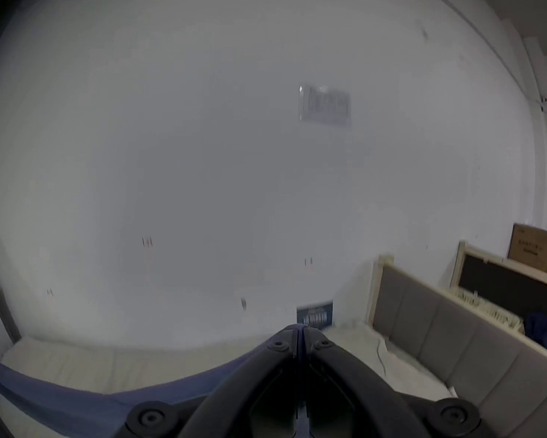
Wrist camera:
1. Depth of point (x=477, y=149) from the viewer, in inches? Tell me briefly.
Seen from the camera, point (x=477, y=149) lies at a depth of 38.6 in.
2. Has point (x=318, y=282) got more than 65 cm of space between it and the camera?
Yes.
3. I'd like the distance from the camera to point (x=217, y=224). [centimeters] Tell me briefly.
The distance between the lens and point (x=217, y=224) is 72.4 cm.
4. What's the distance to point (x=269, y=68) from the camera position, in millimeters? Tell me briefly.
The depth of point (x=269, y=68) is 676 mm.
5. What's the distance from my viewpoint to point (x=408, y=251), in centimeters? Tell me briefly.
From the lens, point (x=408, y=251) is about 92.9 cm away.
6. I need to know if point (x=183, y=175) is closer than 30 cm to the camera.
No.
